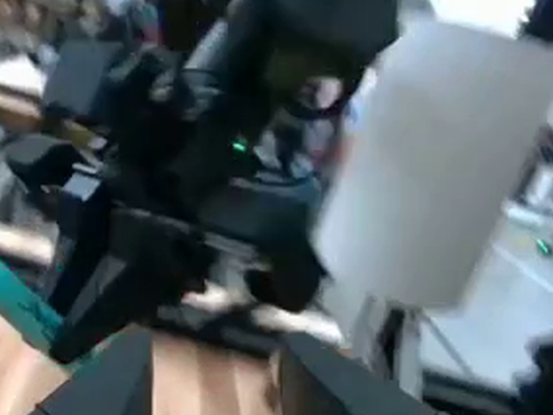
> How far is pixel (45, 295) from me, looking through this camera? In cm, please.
28.8 centimetres.
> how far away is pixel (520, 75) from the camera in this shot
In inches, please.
22.1 inches.
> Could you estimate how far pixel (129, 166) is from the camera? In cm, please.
30.7 centimetres.
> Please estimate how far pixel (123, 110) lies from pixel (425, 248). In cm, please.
40.0 centimetres.
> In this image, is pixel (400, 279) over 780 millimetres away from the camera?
No.
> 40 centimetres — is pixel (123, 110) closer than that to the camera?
Yes.
